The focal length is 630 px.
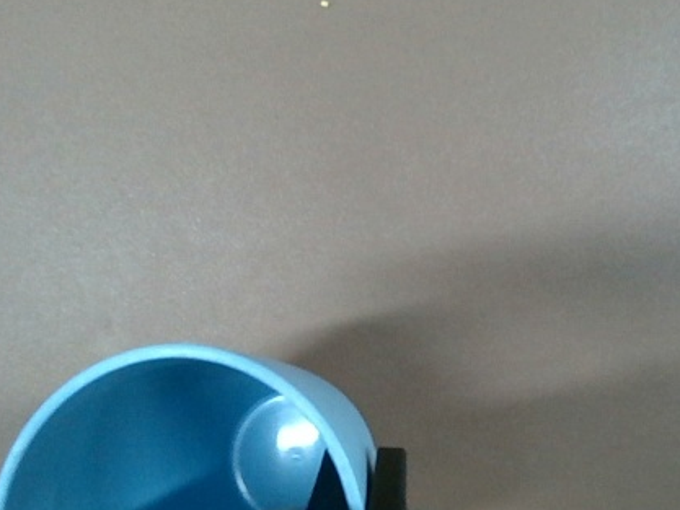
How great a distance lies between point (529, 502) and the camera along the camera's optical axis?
22.6 cm

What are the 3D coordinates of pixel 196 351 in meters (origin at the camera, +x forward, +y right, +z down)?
(0.133, -0.029, 0.020)

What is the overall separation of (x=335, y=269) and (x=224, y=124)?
2.59 inches

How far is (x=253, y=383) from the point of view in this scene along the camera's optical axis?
206 mm

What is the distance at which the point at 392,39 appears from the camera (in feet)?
0.760

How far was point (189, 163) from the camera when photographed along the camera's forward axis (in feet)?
0.770

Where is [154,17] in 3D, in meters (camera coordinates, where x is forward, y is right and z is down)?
(0.236, -0.066, -0.085)

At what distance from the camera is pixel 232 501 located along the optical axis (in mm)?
201

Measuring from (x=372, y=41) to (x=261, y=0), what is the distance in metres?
0.043

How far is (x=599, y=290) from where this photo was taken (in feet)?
0.741

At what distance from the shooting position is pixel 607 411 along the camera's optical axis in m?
0.225

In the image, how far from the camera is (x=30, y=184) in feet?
0.779

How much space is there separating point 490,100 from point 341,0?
0.213 ft

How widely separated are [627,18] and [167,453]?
0.217 meters

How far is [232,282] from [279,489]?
7.4 cm

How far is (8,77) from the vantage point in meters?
0.239

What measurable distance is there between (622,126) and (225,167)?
0.481 ft

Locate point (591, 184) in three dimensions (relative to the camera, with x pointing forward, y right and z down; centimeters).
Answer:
(22.7, 9.3, -2.6)
